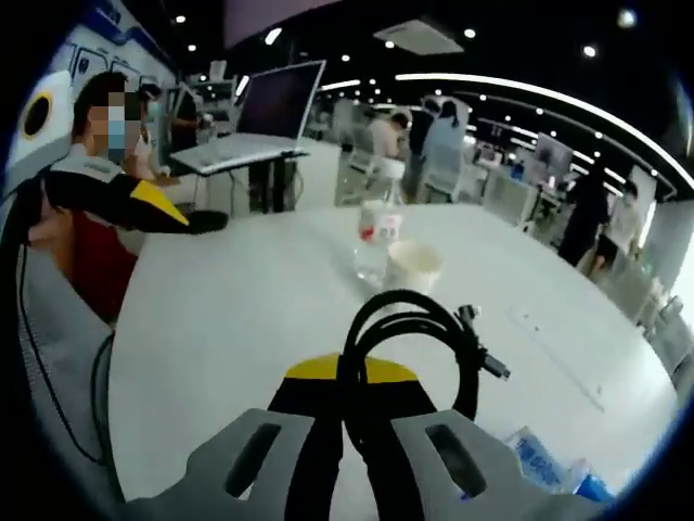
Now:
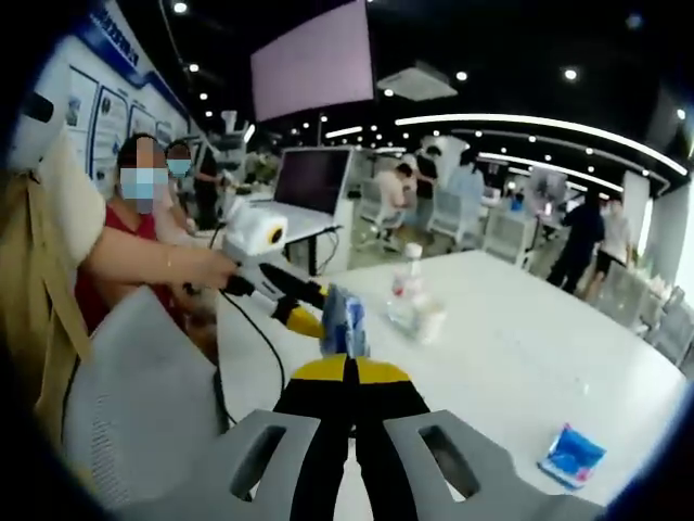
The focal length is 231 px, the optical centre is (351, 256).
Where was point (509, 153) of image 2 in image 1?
[513, 123]
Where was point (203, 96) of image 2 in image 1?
[191, 47]
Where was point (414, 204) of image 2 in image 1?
[408, 156]
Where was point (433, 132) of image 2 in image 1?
[434, 92]
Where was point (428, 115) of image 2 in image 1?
[431, 72]
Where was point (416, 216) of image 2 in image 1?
[411, 170]
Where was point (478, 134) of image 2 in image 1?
[483, 97]
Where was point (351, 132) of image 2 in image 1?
[349, 86]
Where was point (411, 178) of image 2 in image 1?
[407, 129]
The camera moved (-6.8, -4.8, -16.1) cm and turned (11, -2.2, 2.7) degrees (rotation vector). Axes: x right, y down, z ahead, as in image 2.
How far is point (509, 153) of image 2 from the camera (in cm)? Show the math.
In image 1: (513, 123)
Lens distortion: too large to triangulate
Depth by eye ≈ 402.4 cm
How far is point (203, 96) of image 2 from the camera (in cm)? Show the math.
In image 1: (191, 47)
Lens distortion: too large to triangulate
Depth by eye ≈ 285.9 cm
